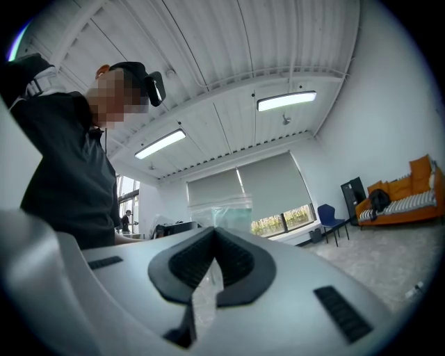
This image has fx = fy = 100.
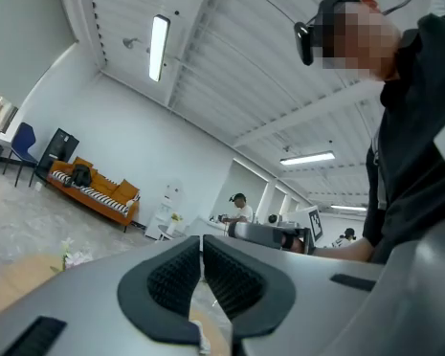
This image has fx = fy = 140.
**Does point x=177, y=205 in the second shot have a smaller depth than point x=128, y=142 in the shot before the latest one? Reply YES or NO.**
NO

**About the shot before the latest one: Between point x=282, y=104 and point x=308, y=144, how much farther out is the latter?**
1.34 m

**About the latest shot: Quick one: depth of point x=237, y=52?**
1.56 m

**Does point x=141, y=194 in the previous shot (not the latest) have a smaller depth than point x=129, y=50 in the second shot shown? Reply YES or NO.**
NO

